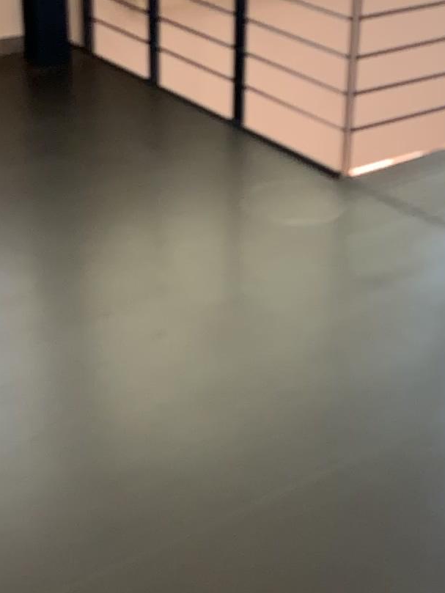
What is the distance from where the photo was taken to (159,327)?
10.1ft

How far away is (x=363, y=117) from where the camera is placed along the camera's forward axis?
159 inches

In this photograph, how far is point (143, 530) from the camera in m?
2.36

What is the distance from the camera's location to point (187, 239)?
3.53 m

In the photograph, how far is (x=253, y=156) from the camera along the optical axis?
4.16 meters

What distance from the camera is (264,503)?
8.00 feet

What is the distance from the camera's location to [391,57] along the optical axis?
404 centimetres

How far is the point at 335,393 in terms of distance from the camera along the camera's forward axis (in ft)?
9.20
